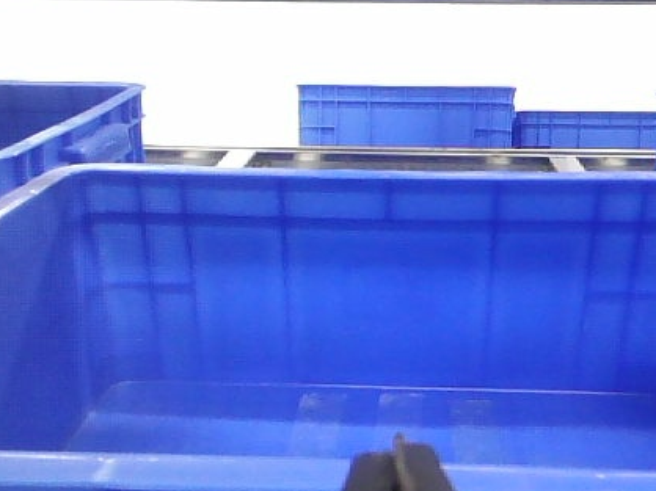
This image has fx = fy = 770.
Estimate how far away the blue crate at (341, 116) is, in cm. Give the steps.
Real span ≈ 42.3 cm
Opposite edges: (300, 115), (512, 117)
Apparent span = √((512 − 300)² + (117 − 115)²) = 212 px
Distance = focal length × real span ÷ apparent span = 770 × 42.3 ÷ 212 = 153.6 cm
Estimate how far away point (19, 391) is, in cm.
43.3
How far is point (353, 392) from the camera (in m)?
0.553
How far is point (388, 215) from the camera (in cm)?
50.6
